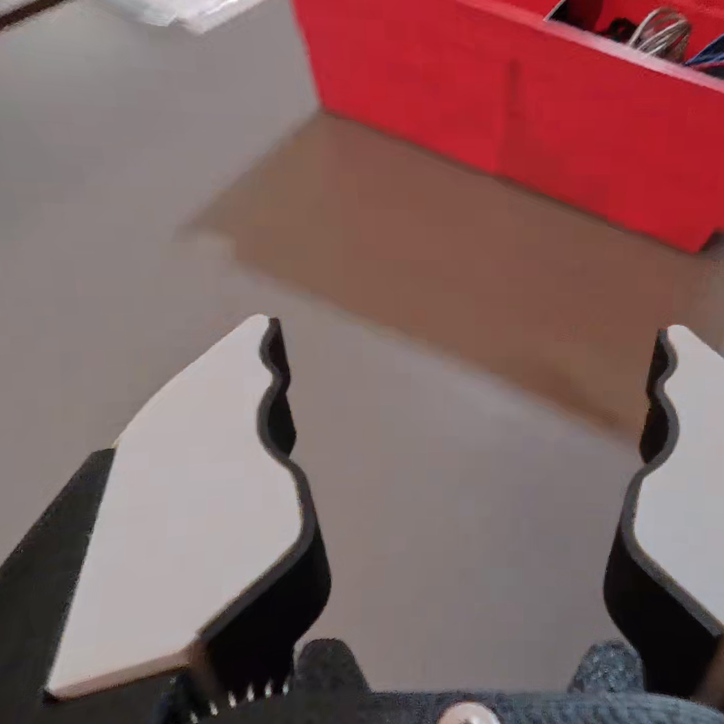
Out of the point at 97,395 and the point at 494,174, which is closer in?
the point at 97,395
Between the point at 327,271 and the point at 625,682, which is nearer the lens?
the point at 625,682
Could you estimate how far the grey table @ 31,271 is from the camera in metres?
roughly 0.317 meters
